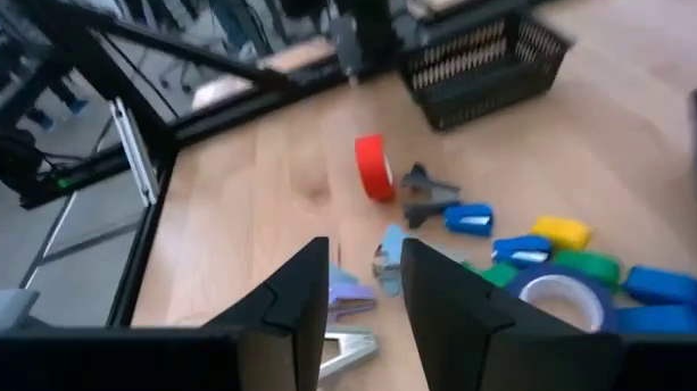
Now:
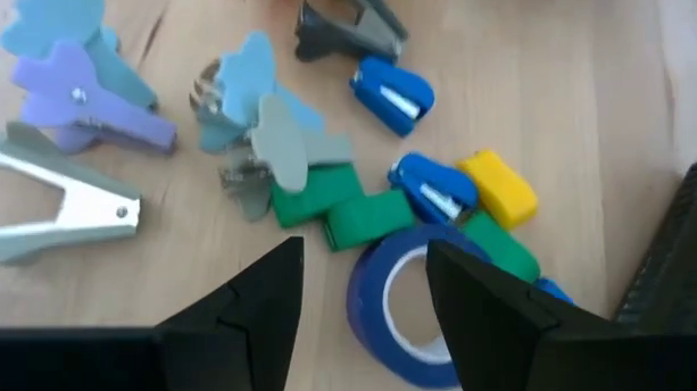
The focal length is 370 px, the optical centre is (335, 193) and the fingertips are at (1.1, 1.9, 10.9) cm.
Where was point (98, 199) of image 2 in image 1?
[354, 339]
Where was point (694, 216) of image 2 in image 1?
out of view
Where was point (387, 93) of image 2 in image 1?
[465, 220]
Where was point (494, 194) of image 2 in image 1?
[560, 236]
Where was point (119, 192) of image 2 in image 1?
[362, 332]
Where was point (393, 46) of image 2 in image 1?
[456, 196]
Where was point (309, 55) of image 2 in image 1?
[416, 224]
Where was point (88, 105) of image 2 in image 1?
[335, 292]
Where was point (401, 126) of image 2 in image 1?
[483, 231]
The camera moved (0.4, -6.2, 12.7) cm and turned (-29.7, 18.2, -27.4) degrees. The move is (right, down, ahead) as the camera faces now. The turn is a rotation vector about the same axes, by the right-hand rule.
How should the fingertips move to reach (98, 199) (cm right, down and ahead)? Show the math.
In image 1: (354, 339)
Lens distortion: small
With the camera's turn undone = (354, 339) rotated by (29.7, -18.2, 27.4) degrees = (214, 111)
Parallax in x = 214 - 98 = 116 px
Pixels from centre = 214 - 335 = -121 px
Depth = (focal length * move right - pixels from centre * move ahead) / parallax = (370 * 0.4 - (-121) * 12.7) / 116 = (148 - (-1536.7)) / 116 = 1684.7 / 116 = 14.5 cm
Right of the camera = (x - centre x) * depth / focal length = (98 - 335) * 14.5 / 370 = -9.3 cm
Down from the camera = (y - centre y) * depth / focal length = (199 - 193) * 14.5 / 370 = 0.2 cm
Offset = (right, down, depth) - fingertips = (-9.3, 0.2, 14.5) - (1.1, 1.9, 10.9) = (-10.4, -1.7, 3.6) cm
Would the fingertips close on that exact spot? no
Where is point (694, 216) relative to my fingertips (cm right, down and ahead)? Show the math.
In image 1: out of view, so can't triangulate
Depth by eye ~ 17.1 cm
Right of the camera ~ 16.8 cm
Down from the camera ~ 1.1 cm
Offset = (right, down, depth) - fingertips = (16.8, 1.1, 17.1) - (1.1, 1.9, 10.9) = (15.7, -0.8, 6.2) cm
Would the fingertips close on that exact spot? no
